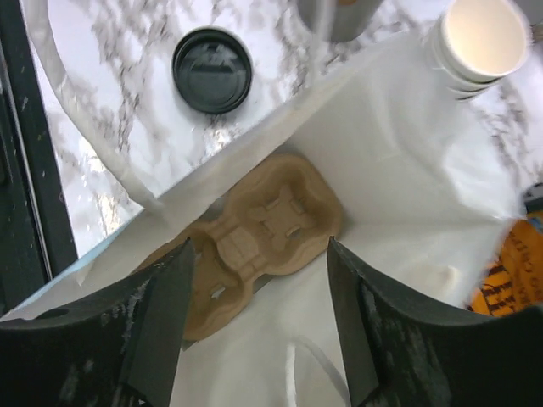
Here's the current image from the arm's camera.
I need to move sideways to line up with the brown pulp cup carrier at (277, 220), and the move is 0.4 inches to the right.
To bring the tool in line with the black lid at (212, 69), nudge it left.
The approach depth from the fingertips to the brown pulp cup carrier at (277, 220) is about 5.3 inches.
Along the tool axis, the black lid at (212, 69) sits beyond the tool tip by 11.5 inches.
